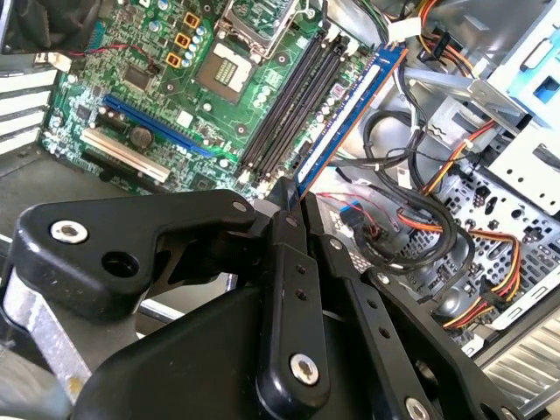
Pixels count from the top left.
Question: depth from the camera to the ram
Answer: 0.141m

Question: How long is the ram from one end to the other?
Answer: 0.068m

